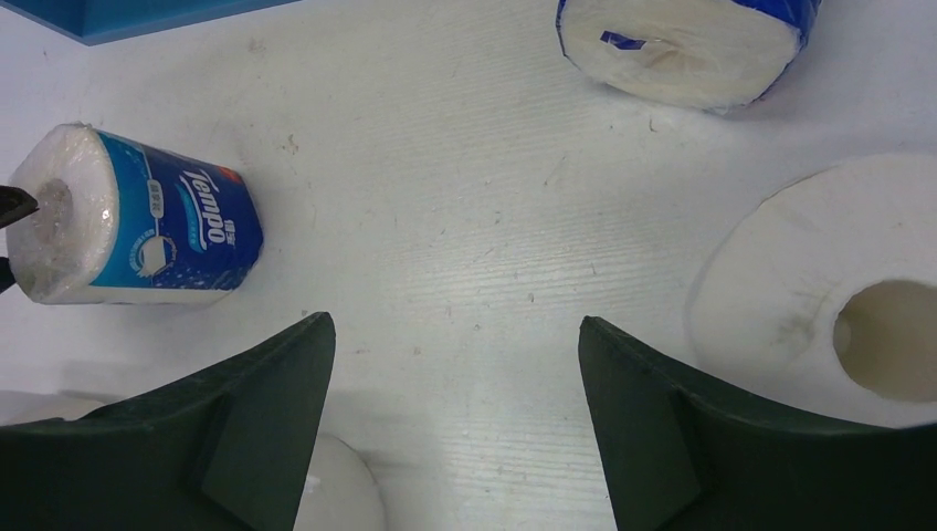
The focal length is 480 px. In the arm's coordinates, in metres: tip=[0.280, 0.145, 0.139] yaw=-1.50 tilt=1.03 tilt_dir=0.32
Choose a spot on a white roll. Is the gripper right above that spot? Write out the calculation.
White roll: pixel (811, 310)
Where the gripper would land: (551, 320)
Gap right in the image ≈ 0.103 m
Gap up in the image ≈ 0.004 m
Image right, in the arm's axes = (cos(yaw), sin(yaw)) = (cos(-1.50), sin(-1.50)) = (0.071, -0.997)
Image up, in the arm's axes = (-sin(yaw), cos(yaw)) = (0.997, 0.071)
Move = gap right × image right + gap up × image up = 0.103 × (0.071, -0.997) + 0.004 × (0.997, 0.071) = (0.011, -0.102) m
Goal = tip + move = (0.280, 0.145) + (0.011, -0.102) = (0.291, 0.043) m
Length of the move = √(0.011² + (-0.102)²) = 0.103 m
Lined up (within 0.02 m)? 0.103 ≥ 0.02, so no
